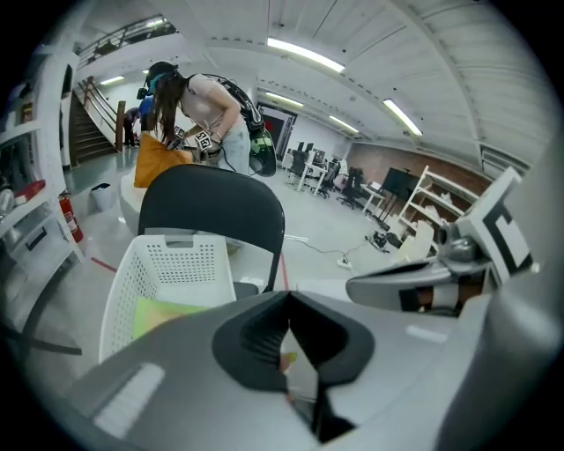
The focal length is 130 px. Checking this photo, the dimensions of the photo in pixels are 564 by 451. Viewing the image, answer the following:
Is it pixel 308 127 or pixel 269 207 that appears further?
pixel 308 127

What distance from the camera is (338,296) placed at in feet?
1.75

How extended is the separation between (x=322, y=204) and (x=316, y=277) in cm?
228.0

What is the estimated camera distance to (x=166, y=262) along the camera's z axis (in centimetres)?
30.5

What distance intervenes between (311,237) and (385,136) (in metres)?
5.22

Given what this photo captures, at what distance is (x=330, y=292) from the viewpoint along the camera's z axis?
1.757 ft

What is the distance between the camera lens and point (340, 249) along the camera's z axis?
170.7 cm

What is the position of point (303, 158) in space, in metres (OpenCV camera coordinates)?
(0.435, -1.663, 3.116)

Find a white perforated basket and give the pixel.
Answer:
(133,274)

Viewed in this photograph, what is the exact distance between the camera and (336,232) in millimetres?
2091

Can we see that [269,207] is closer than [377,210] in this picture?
Yes

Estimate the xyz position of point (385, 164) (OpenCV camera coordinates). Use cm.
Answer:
(354.9, -218.4, 385.9)

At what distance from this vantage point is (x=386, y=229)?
10.699ft

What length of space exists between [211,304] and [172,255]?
0.650ft

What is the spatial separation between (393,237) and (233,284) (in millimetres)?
3433

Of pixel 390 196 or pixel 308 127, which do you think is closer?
pixel 390 196

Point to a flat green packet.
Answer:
(163, 314)

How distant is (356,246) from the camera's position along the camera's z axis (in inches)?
75.90

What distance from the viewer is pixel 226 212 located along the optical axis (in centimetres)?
34.7
